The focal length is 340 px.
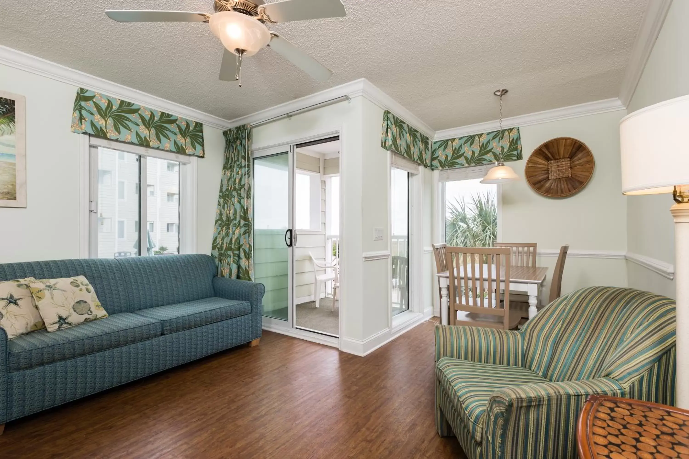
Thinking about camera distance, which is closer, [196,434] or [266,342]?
[196,434]

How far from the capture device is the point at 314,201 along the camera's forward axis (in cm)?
548

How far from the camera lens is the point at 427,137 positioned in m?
4.43

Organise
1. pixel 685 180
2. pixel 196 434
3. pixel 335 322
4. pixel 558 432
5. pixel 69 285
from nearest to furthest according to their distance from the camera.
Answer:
1. pixel 685 180
2. pixel 558 432
3. pixel 196 434
4. pixel 69 285
5. pixel 335 322

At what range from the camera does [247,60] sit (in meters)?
2.60

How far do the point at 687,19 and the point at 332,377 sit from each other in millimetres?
2964

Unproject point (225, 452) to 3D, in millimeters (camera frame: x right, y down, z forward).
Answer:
(-609, 1148, 1734)

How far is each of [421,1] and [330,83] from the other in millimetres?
1243

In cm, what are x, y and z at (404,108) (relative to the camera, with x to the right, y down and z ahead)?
(65, -131, 367)

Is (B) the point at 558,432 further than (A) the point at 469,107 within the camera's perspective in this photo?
No

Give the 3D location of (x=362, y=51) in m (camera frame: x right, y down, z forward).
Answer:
(0.14, -1.32, 2.50)

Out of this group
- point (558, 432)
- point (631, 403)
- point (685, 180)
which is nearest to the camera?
point (685, 180)

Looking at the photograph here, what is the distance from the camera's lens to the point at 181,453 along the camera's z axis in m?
1.73

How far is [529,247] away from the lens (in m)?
3.73

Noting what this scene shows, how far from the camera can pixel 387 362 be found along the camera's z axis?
2.95 metres

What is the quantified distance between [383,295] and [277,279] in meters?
1.26

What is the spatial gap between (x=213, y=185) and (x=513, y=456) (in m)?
3.78

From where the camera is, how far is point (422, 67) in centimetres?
275

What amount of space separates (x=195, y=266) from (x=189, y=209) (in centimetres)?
70

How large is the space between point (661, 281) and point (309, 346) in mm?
2785

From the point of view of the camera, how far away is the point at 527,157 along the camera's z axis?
392 cm

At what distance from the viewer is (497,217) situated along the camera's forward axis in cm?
420

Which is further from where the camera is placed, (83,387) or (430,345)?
(430,345)
